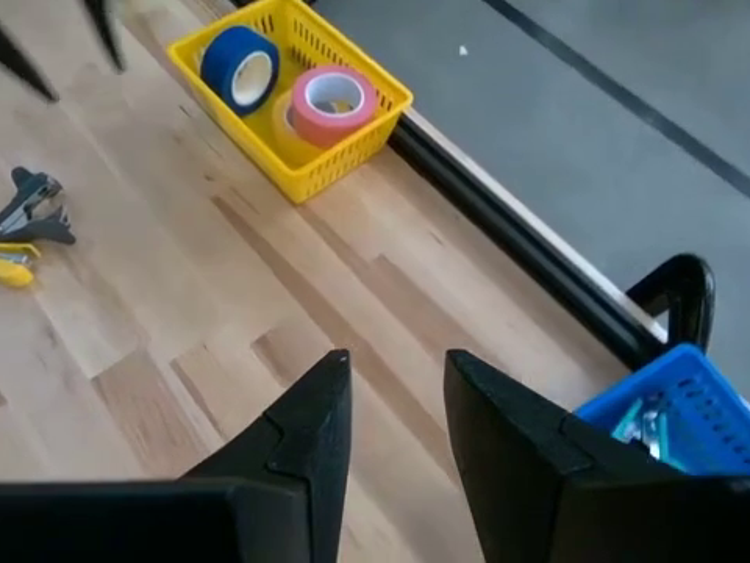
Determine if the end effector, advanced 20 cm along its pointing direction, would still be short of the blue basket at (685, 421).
No.
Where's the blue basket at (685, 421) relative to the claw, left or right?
Right.
